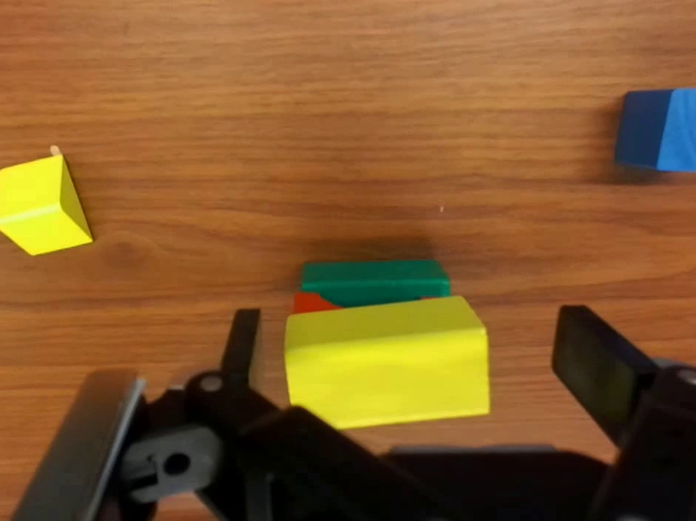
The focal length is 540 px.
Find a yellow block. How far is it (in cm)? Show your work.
Position in the image: (387, 361)
Edge pixels: (286, 373), (487, 353)
Apparent size = √((487 - 286)² + (373 - 353)²) = 202 px
Actual size ≈ 6.4 cm
Distance from the camera = focal length × actual size / apparent size = 540 × 6.4 / 202 = 17.1 cm
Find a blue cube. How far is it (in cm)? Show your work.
Position in the image: (683, 128)
Edge pixels: (682, 170), (685, 88)
Apparent size = √((685 - 682)² + (170 - 88)²) = 82 px
Actual size ≈ 2.9 cm
Distance from the camera = focal length × actual size / apparent size = 540 × 2.9 / 82 = 19.1 cm
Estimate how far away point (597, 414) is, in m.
0.138
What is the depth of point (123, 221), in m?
0.241
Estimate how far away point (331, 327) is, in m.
0.182
